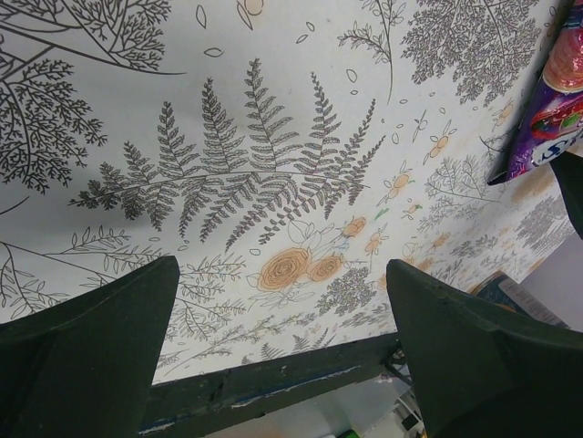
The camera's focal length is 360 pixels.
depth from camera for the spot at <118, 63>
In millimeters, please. 114 millimeters
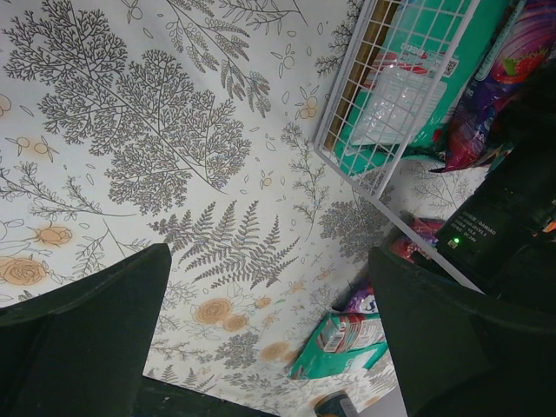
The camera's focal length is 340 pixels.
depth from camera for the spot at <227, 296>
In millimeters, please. 352 millimeters
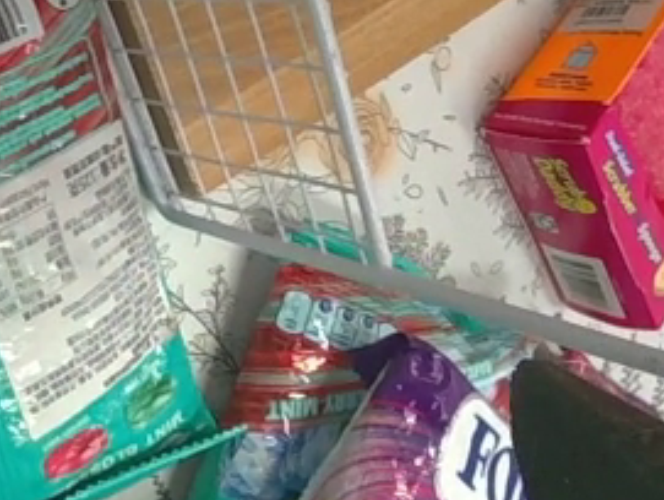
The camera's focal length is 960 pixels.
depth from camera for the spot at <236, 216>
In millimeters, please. 271 millimeters
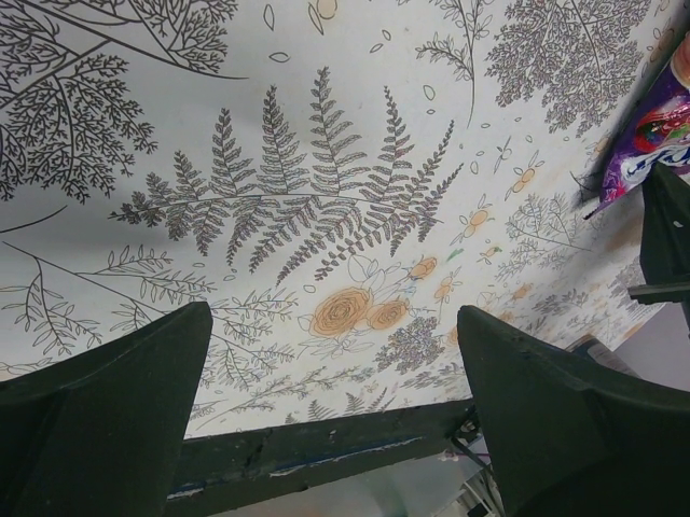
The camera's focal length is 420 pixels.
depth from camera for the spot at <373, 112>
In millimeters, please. 167 millimeters
